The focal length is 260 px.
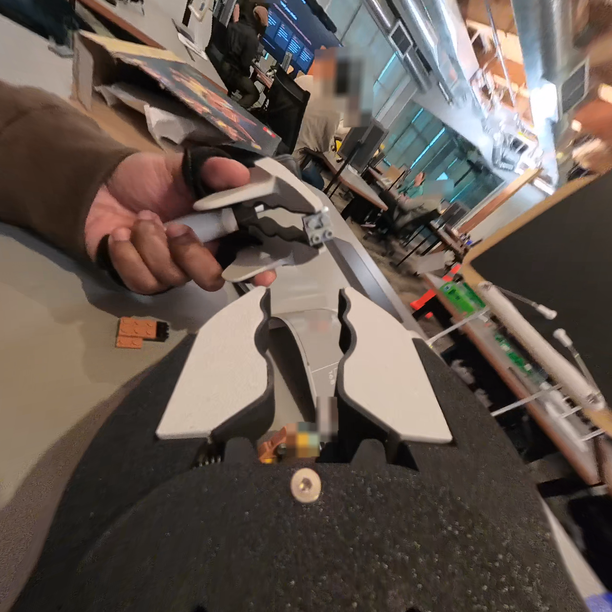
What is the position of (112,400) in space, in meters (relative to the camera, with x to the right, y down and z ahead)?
(-0.126, 0.061, 0.167)

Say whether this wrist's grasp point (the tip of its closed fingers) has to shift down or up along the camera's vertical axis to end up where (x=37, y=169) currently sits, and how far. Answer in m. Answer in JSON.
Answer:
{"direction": "up", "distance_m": 0.081}

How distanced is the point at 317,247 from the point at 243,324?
0.077m

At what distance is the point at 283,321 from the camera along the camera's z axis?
258mm

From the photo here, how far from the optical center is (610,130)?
386.4 centimetres

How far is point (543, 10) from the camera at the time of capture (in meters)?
2.342

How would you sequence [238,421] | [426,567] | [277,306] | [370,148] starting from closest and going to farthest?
[426,567] < [238,421] < [277,306] < [370,148]

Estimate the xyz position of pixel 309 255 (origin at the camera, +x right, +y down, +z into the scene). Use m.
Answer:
(0.003, -0.032, 0.163)

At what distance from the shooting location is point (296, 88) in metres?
1.827

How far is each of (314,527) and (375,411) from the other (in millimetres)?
31

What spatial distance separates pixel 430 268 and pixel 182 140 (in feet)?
13.829

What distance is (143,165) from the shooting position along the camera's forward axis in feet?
0.583

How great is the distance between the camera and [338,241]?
631 mm

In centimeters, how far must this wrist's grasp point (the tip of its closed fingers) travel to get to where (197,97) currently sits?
46.4

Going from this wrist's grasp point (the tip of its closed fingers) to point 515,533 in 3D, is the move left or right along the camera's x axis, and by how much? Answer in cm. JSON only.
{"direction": "right", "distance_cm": 4.0}

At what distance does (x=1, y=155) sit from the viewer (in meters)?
0.162

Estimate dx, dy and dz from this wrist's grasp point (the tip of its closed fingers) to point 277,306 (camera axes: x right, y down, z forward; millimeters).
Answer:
(-33, 9, 156)

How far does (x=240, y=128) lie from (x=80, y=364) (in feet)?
1.530

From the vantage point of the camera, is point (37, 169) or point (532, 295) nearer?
point (37, 169)

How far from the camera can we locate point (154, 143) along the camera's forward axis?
392mm

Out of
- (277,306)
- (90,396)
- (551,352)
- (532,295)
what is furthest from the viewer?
(532,295)

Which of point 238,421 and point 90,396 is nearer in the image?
point 238,421

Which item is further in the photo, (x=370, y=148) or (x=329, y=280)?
(x=370, y=148)

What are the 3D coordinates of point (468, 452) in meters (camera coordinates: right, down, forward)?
(0.038, 0.034, 0.060)

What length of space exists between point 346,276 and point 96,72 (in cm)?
48.1

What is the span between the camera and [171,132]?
401 millimetres

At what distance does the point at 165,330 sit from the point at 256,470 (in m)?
0.194
